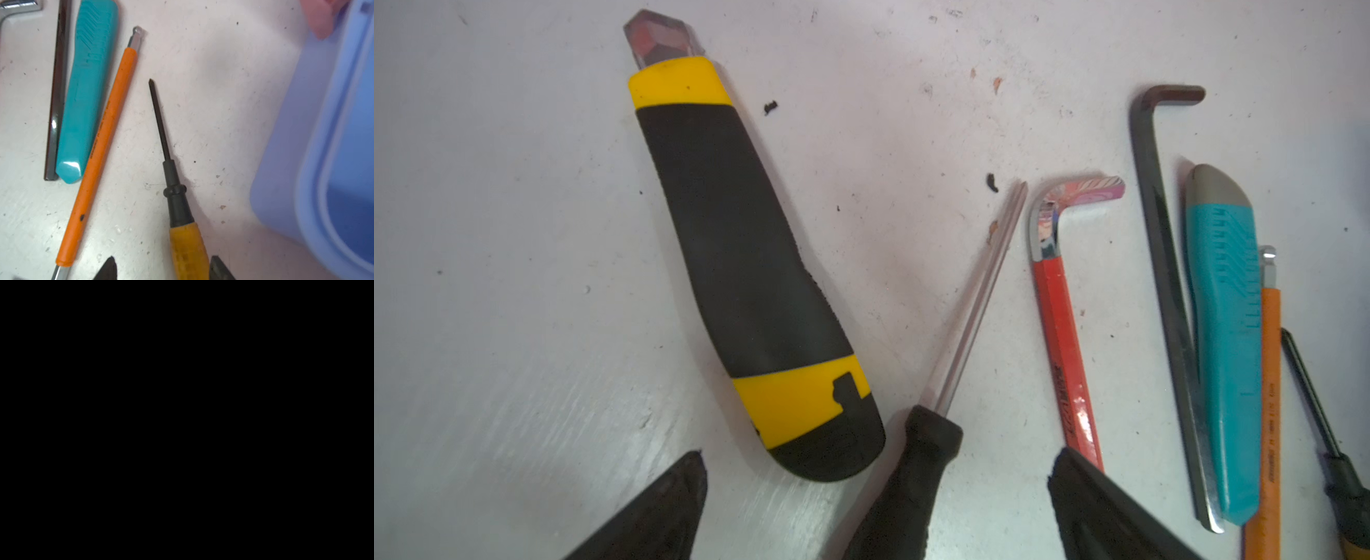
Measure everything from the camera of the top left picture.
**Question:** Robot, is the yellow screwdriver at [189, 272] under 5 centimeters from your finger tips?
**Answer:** Yes.

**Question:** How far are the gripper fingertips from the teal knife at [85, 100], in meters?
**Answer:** About 0.118 meters.

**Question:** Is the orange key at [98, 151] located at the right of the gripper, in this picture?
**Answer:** No.

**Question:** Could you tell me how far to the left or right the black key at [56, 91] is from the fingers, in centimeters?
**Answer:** Left: 8.1 centimeters.

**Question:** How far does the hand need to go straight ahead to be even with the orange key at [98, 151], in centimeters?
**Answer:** About 6.6 centimeters.

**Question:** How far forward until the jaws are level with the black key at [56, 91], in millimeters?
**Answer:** About 101 millimeters.

